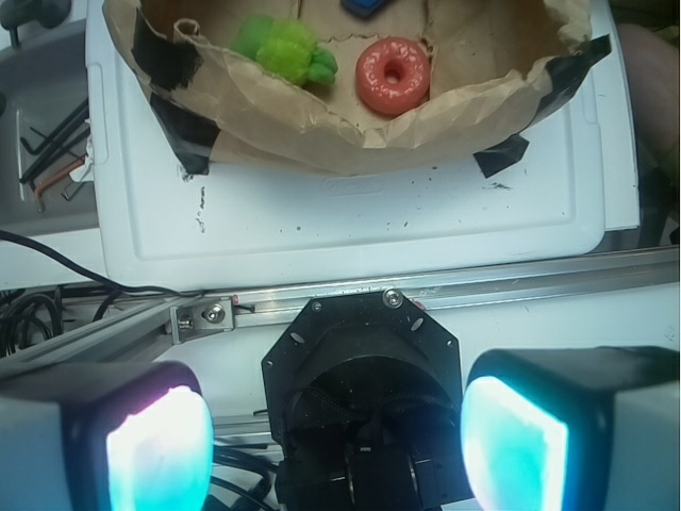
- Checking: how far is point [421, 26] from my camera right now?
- Somewhere near 25.2 centimetres.
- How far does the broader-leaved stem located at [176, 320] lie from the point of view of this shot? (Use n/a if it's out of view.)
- n/a
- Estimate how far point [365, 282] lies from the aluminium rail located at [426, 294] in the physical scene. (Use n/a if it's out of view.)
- Roughly 4.8 centimetres in a straight line.
